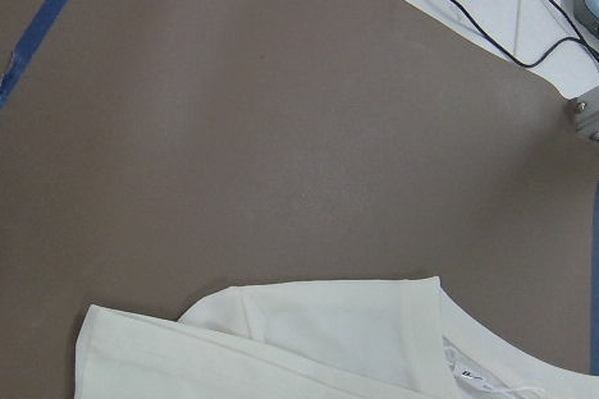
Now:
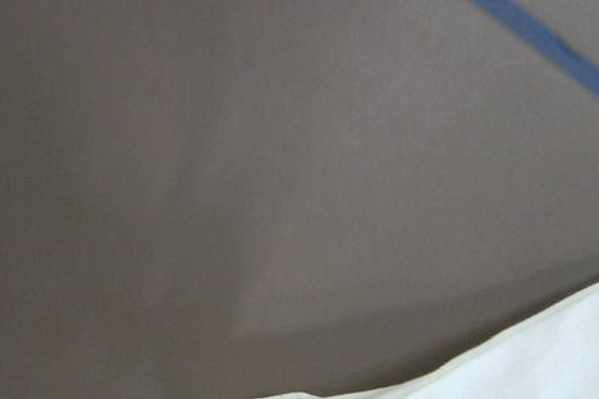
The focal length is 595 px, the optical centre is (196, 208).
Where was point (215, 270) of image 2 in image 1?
out of view
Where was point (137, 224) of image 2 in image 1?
out of view
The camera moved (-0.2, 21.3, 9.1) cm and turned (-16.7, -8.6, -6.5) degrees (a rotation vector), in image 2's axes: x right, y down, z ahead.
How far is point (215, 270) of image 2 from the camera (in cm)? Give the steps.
Same point in image 1: out of view, so can't triangulate
Depth by eye ≈ 18.2 cm
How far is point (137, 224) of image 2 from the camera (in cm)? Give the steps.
Same point in image 1: out of view, so can't triangulate
Depth by eye ≈ 17.7 cm
